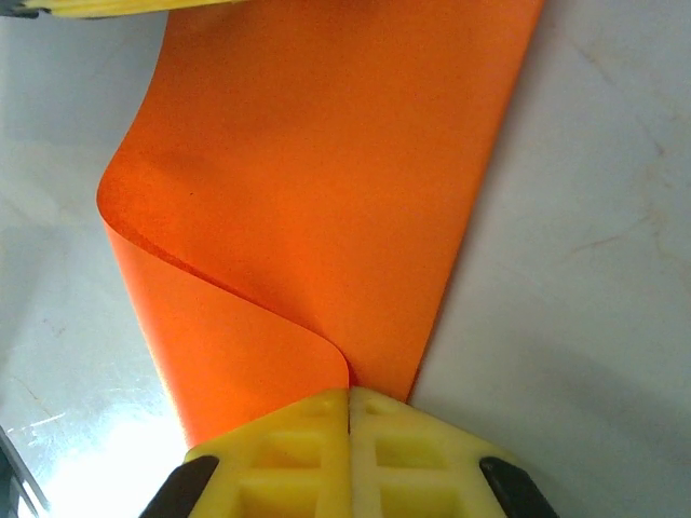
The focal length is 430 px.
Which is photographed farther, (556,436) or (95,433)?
(95,433)

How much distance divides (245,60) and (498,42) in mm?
57

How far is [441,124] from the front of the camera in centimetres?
7.6

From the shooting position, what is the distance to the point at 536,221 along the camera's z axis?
0.071m

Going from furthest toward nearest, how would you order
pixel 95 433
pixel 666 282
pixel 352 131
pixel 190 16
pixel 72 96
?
pixel 95 433 → pixel 72 96 → pixel 190 16 → pixel 352 131 → pixel 666 282

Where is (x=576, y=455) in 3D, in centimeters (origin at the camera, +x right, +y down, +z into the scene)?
(4.0, 3.4, 7.2)

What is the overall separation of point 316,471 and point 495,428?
3.7 cm

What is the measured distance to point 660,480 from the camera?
0.065 meters

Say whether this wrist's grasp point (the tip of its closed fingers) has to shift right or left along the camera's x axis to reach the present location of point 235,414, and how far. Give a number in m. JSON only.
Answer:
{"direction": "left", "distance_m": 0.031}

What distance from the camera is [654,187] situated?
61 mm

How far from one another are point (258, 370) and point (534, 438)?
6.6 cm

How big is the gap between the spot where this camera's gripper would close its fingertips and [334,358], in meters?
0.012

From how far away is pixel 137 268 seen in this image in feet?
0.434

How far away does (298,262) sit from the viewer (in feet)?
0.324

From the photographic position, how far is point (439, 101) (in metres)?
0.075

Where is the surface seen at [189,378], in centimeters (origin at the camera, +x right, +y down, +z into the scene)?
(-4.6, 3.5, 12.5)

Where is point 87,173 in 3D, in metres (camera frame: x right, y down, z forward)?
(-0.096, -0.032, 0.157)

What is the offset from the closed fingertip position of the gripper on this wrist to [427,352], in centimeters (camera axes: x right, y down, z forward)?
(1.6, -1.5, -0.8)

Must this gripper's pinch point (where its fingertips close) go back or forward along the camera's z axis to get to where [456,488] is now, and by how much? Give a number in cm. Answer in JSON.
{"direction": "back", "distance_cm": 3.6}

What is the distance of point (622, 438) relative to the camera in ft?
0.221

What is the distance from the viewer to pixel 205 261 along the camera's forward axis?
0.116m

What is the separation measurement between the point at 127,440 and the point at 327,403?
0.408 ft

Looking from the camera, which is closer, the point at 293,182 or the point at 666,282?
the point at 666,282

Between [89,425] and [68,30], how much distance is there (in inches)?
6.32

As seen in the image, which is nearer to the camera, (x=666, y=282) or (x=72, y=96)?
(x=666, y=282)

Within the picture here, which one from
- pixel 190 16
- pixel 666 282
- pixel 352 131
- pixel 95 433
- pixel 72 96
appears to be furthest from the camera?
pixel 95 433

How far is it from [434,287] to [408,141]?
2.8 centimetres
